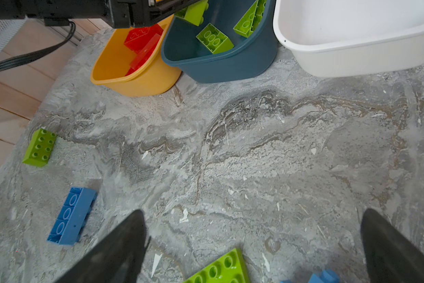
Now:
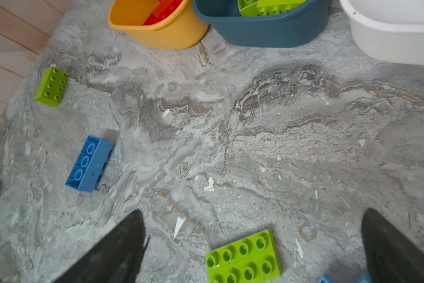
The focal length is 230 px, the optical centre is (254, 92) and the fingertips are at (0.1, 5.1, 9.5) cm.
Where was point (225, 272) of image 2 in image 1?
out of view
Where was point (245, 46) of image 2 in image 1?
[213, 83]
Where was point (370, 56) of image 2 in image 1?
[313, 75]
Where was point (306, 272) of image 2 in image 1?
out of view
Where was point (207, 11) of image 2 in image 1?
[175, 57]
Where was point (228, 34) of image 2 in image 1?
[195, 74]
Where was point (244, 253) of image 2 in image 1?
[213, 276]
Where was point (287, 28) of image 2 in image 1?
[243, 61]
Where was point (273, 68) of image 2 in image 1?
[237, 98]
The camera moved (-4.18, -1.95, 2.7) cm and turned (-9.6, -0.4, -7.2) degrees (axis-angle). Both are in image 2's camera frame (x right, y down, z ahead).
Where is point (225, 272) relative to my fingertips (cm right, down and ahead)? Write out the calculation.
In image 1: out of view, so can't triangulate
Depth: about 20.0 cm
Right of the camera: about -2.5 cm
Down from the camera: about 14.6 cm
Offset = (right, down, depth) - fingertips = (-2.5, 14.6, 20.0) - (0.1, 5.1, 9.5) = (-2.6, 9.5, 10.5) cm
Between the fingers? no
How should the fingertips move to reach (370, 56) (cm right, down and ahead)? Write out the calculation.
In image 1: (313, 75)
Lens distortion: small
Corrected for the turn = (313, 75) rotated by (9.6, 0.4, 7.2) degrees = (320, 43)
Parallax in x = 320 - 370 = -50 px
Pixels from centre = 320 - 254 = 66 px
Depth = (focal length * move right - pixels from centre * move ahead) / parallax = (230 * (-4.18) - 66 * 2.7) / (-50) = (-961.4 - 178.2) / (-50) = -1139.6 / (-50) = 22.8 cm
Right of the camera: about 11.5 cm
Down from the camera: about -3.4 cm
Offset = (right, down, depth) - fingertips = (11.5, -3.4, 22.8) - (0.1, 5.1, 9.5) = (11.4, -8.5, 13.3) cm
Between the fingers? no
